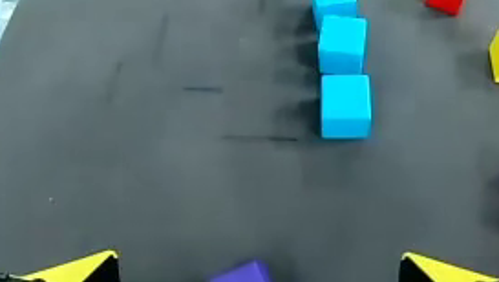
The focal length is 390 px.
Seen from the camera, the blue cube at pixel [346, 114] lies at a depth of 22.3 cm.
